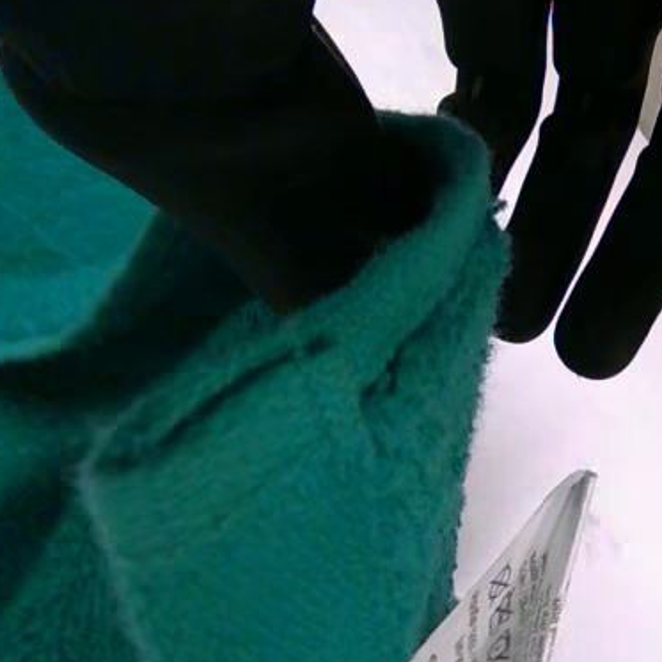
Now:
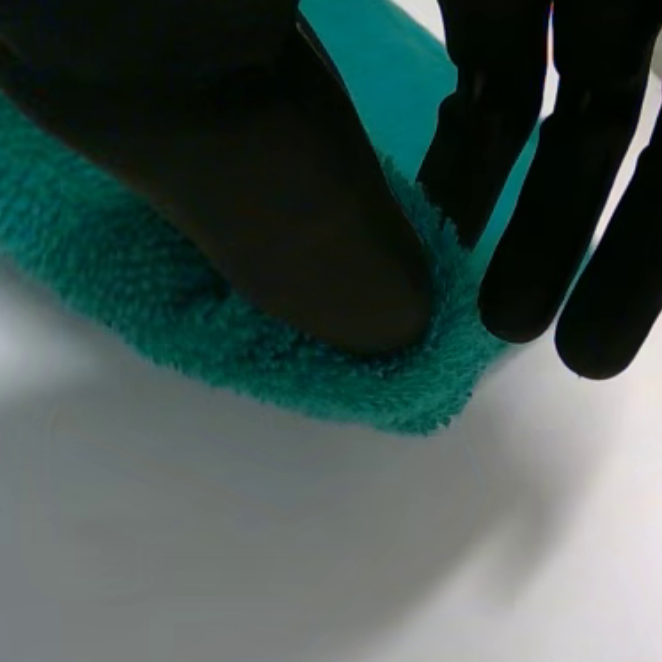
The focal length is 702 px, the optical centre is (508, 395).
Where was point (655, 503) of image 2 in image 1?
[500, 545]
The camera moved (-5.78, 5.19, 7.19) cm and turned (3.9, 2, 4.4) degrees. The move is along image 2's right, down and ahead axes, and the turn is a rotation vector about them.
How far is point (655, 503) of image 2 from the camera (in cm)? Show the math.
Match in image 1: (500, 545)
Lens distortion: small
Without the rotation = (500, 545) rotated by (-3.9, -2, -4.4) degrees = (489, 597)
Shift in x = 489 - 655 = -166 px
Pixels from centre = 489 - 508 = -19 px
Depth = (focal length * move right - pixels from centre * move ahead) / shift = (702 * (-5.78) - (-19) * 7.19) / (-166) = (-4057.56 - (-136.61)) / (-166) = -3920.95 / (-166) = 23.6 cm
